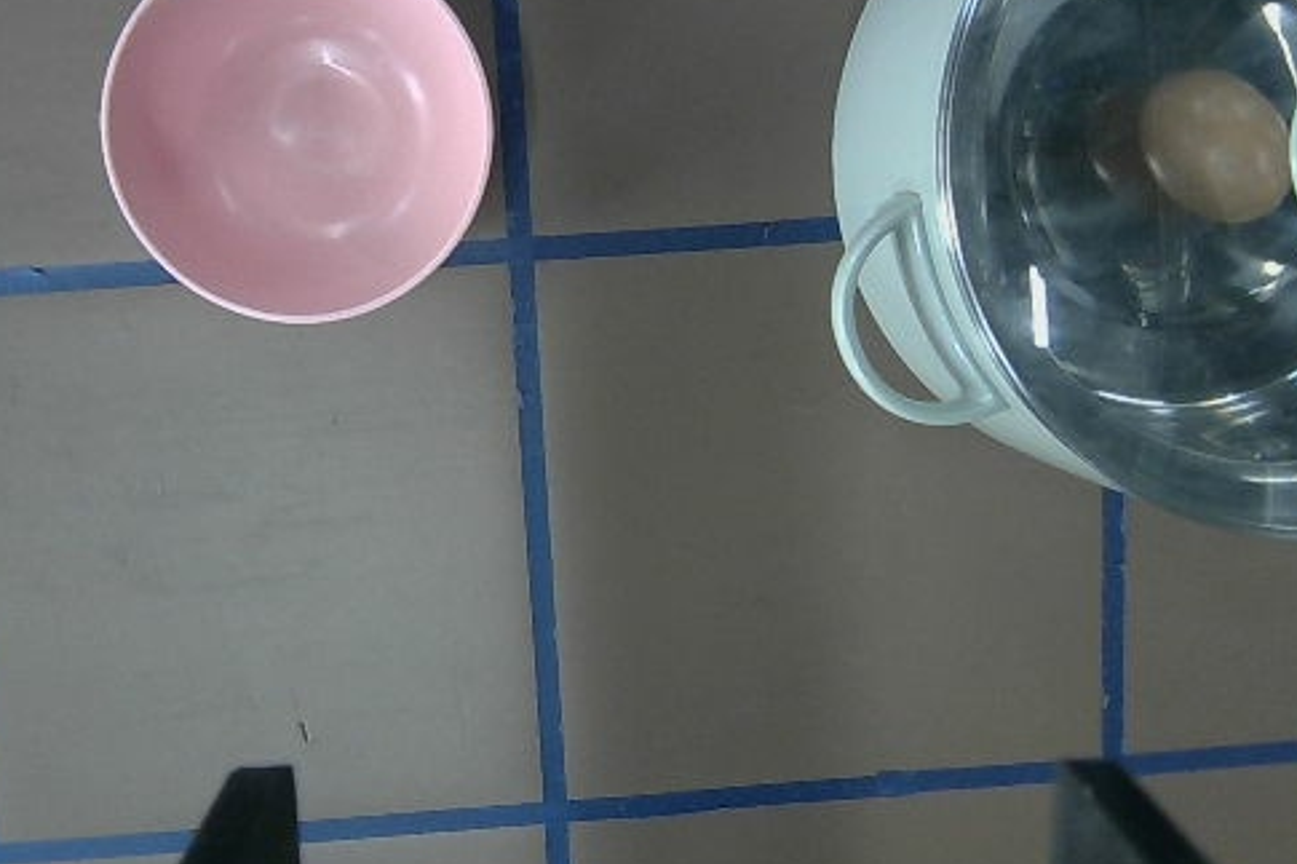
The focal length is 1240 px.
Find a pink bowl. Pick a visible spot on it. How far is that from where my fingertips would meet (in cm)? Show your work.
Where the fingertips would meet: pixel (667, 793), depth ≈ 16.0 cm
Pink bowl: pixel (292, 97), depth ≈ 46.8 cm
Forward = object depth - fingertip depth = 46.8 - 16.0 = 30.8 cm
Right of the fingertips ≈ -11.9 cm
Down from the fingertips ≈ -15.1 cm
Total distance = sqrt(forward^2 + right^2 + down^2) = sqrt(30.8^2 + (-11.9)^2 + (-15.1)^2) = 36.3 cm
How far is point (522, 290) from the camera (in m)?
0.492
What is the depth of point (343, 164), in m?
0.473
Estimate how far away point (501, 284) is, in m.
0.492
